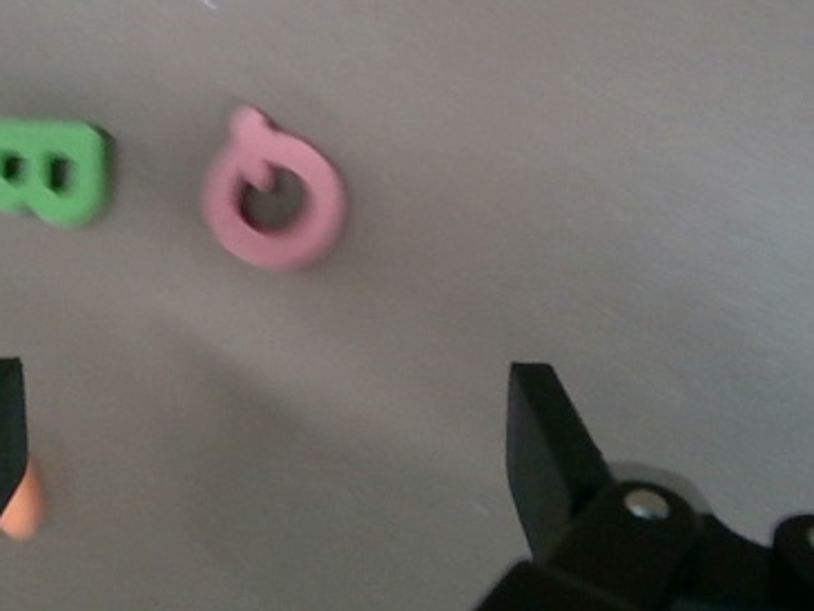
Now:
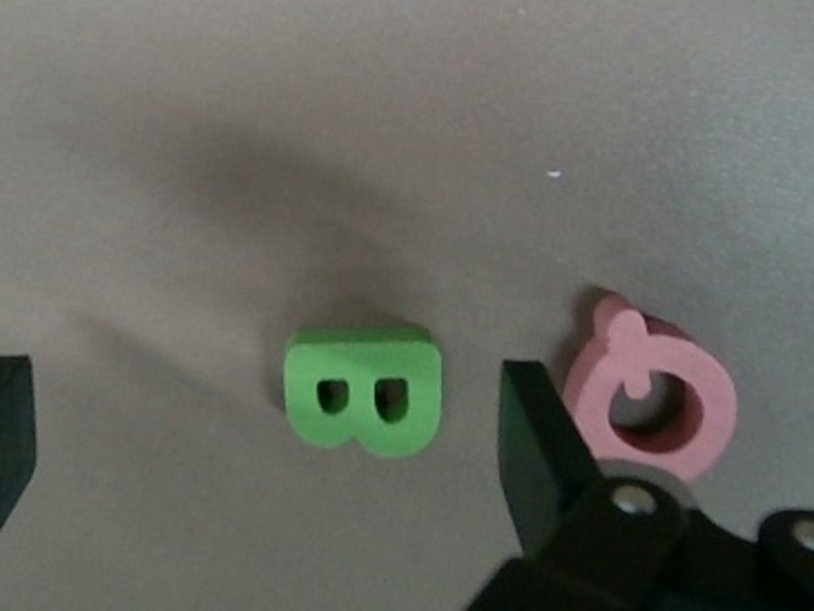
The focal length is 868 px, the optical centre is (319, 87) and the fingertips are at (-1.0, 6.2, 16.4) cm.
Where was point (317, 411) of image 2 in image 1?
out of view
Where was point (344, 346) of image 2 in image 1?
[23, 125]
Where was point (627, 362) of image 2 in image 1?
[253, 157]
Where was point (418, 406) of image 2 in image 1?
[81, 184]
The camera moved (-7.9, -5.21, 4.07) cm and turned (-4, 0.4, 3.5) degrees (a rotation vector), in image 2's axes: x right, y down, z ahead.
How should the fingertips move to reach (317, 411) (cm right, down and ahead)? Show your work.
Match in image 1: out of view, so can't triangulate
Estimated depth ~ 17.3 cm
Right of the camera = (x - centre x) * depth / focal length = (317 - 319) * 17.3 / 868 = 0.0 cm
Down from the camera = (y - centre y) * depth / focal length = (411 - 87) * 17.3 / 868 = 6.5 cm
Offset = (right, down, depth) - fingertips = (0.0, 6.5, 17.3) - (-1.0, 6.2, 16.4) = (1.0, 0.3, 0.9) cm
Between the fingers? maybe
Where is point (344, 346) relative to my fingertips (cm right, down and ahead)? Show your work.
Match in image 1: (23, 125)
Lens distortion: small
With the camera's turn undone = (23, 125) rotated by (4, -0.4, -3.5) degrees = (18, 83)
Shift in x = 18 - 344 = -326 px
Pixels from centre = 18 - 319 = -301 px
Depth = (focal length * move right - pixels from centre * move ahead) / shift = (868 * (-7.9) - (-301) * 4.07) / (-326) = (-6857.2 - (-1225.07)) / (-326) = -5632.13 / (-326) = 17.3 cm
Right of the camera = (x - centre x) * depth / focal length = (344 - 319) * 17.3 / 868 = 0.5 cm
Down from the camera = (y - centre y) * depth / focal length = (346 - 87) * 17.3 / 868 = 5.2 cm
Offset = (right, down, depth) - fingertips = (0.5, 5.2, 17.3) - (-1.0, 6.2, 16.4) = (1.5, -1.0, 0.9) cm
Between the fingers? maybe
